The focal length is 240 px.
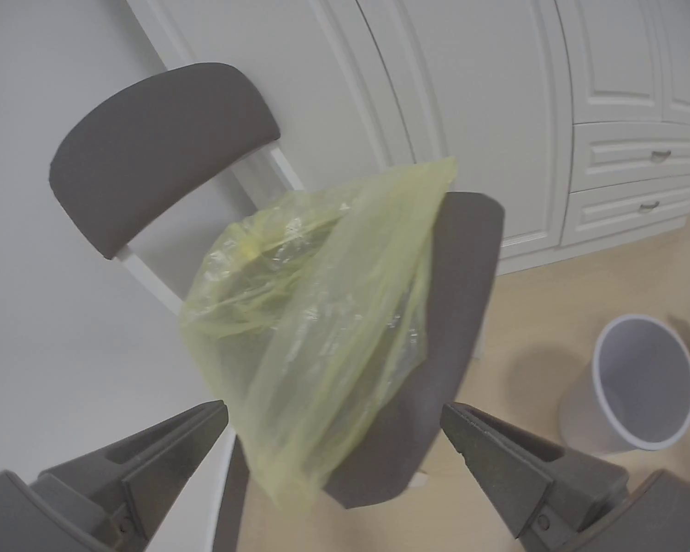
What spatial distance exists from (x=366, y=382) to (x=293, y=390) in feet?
0.157

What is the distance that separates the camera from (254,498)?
1.541ft

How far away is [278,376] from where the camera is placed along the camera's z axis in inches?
5.64

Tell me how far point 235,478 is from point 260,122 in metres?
0.855

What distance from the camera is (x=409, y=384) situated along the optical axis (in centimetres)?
15.9

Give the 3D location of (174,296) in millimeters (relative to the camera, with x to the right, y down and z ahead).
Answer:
(-273, 30, 328)

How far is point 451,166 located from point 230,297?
343 millimetres

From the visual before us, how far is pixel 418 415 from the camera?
0.471 feet

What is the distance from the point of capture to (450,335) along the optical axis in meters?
0.179

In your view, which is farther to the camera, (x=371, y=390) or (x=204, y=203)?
(x=204, y=203)

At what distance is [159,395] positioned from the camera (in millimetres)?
404

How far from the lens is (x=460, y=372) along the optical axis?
164mm

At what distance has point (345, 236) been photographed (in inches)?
8.87

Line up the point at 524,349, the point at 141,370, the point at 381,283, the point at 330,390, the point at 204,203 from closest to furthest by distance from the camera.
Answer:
the point at 330,390
the point at 381,283
the point at 141,370
the point at 524,349
the point at 204,203

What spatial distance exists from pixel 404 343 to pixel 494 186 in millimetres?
528

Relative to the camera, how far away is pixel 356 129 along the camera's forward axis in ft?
1.458

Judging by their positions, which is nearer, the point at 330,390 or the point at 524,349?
the point at 330,390

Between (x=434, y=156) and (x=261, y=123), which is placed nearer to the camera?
(x=261, y=123)

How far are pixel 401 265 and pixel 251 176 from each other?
1.591 ft

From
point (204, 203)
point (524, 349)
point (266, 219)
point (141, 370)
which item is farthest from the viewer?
point (204, 203)

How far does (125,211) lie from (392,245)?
0.349 m

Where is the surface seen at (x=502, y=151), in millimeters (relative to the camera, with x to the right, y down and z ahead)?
(349, -277, 439)

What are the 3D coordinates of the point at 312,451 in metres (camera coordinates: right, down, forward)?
(-0.018, 0.103, 0.119)
